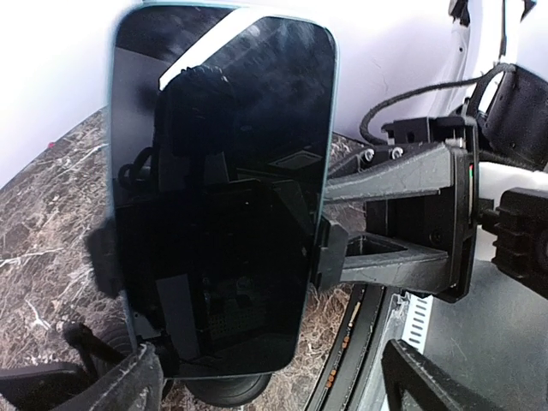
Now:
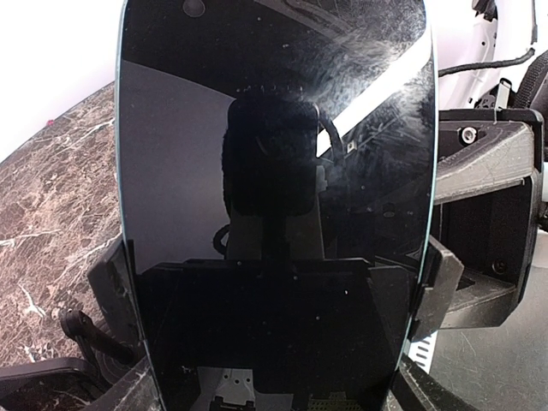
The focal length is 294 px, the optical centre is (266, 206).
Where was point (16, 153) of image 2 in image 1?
[20, 175]
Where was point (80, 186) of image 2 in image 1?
[80, 206]
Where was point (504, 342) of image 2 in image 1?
[497, 345]
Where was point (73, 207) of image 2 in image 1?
[74, 227]
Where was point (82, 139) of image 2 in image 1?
[82, 160]
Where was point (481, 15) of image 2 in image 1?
[458, 21]
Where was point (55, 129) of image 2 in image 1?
[56, 151]
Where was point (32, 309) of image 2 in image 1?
[38, 322]
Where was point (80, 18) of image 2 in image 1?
[75, 43]
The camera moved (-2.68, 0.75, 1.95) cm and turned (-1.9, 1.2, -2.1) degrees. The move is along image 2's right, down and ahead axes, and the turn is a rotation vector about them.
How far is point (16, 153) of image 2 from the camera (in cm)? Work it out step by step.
Same point in image 1: (20, 175)
Lens distortion: too large to triangulate
Depth by eye ≈ 45.2 cm
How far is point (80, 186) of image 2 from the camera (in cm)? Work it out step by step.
Same point in image 1: (80, 206)
Lens distortion: too large to triangulate
Depth by eye ≈ 42.3 cm
